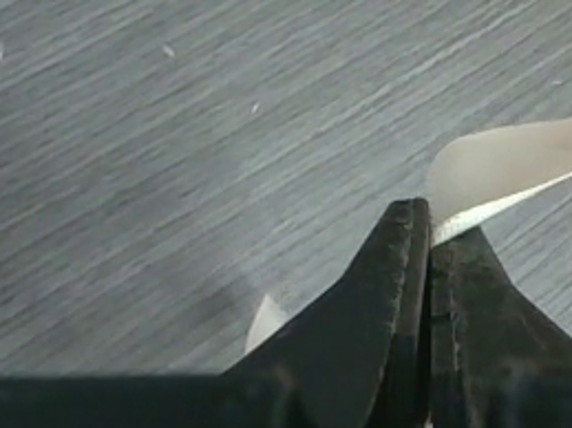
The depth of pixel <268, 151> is 238mm.
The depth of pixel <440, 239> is 127mm.
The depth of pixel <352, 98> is 244mm.
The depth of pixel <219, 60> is 233mm.
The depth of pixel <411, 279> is 110mm.
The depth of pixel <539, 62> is 260mm.
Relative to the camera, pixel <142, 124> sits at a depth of 229mm.
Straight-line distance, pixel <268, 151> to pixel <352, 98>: 26mm.
